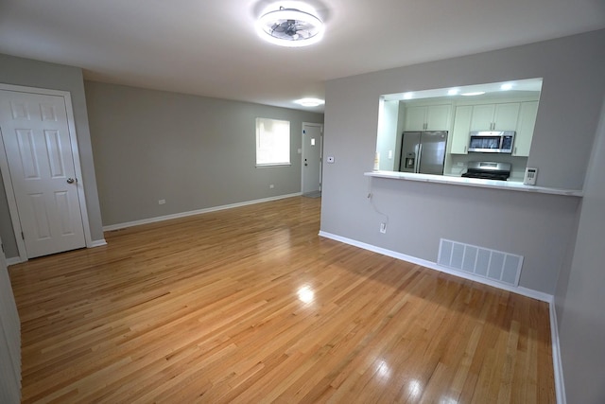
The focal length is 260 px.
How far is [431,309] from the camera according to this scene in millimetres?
2500

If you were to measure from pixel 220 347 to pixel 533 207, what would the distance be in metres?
3.18

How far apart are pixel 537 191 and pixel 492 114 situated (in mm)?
2782

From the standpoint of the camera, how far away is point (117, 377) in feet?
5.63

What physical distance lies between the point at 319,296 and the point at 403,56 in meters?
2.74

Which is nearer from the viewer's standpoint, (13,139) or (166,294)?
(166,294)

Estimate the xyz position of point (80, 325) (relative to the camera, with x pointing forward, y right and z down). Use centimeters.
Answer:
(221, -188, 105)

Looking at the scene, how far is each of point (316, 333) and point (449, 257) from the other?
202cm

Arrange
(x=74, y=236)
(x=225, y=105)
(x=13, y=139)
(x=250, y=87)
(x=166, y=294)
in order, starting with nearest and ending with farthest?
(x=166, y=294) → (x=13, y=139) → (x=74, y=236) → (x=250, y=87) → (x=225, y=105)

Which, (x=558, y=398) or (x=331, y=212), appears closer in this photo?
(x=558, y=398)

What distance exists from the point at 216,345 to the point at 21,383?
1.18 m

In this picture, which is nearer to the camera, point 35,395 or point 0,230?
point 35,395

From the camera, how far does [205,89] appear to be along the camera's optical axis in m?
4.76

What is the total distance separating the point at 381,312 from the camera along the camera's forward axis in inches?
96.3

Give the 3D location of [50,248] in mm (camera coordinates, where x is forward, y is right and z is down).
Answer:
(3596, -3472, 638)

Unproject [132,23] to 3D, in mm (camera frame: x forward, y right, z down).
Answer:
(2158, -1404, -1478)

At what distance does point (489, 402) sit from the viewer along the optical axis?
1590mm

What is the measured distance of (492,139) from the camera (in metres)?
4.58

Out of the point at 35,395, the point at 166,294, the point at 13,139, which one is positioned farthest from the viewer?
the point at 13,139

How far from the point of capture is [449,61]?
2.91m

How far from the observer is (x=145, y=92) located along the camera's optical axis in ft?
15.6

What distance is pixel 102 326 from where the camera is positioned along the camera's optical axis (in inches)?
86.7

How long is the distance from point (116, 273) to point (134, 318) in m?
1.08
